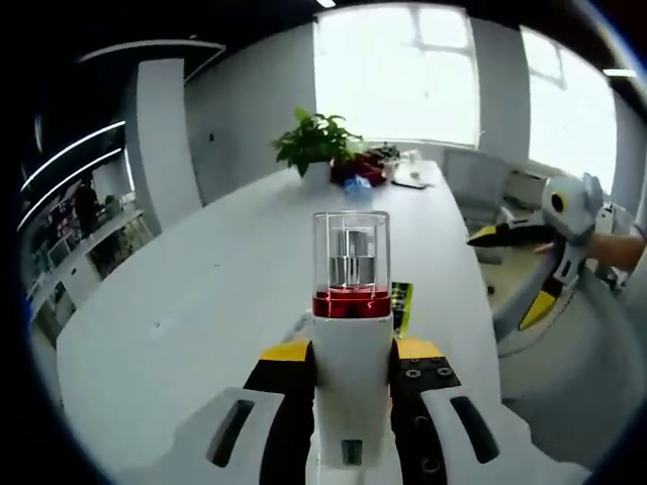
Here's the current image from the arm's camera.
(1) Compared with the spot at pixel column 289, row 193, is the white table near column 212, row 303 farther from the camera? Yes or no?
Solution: No
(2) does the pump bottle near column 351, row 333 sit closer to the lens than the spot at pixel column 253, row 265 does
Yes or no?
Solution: Yes
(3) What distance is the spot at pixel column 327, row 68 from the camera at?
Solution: 1654 millimetres
